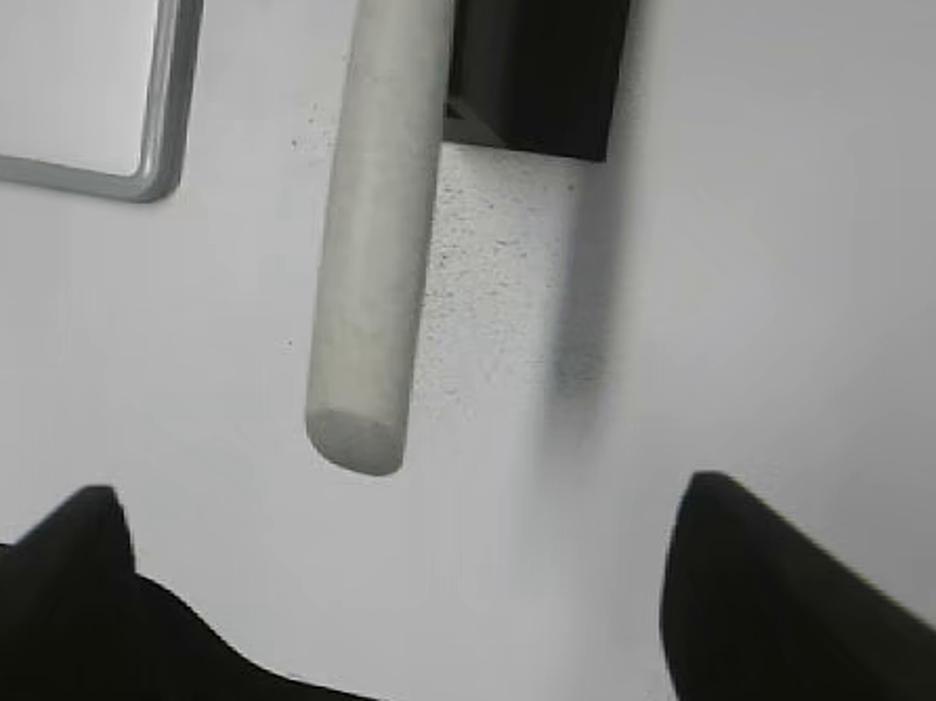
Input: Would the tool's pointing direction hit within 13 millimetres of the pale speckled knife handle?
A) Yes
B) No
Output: B
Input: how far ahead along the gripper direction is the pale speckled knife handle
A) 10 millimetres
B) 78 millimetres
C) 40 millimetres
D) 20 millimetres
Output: B
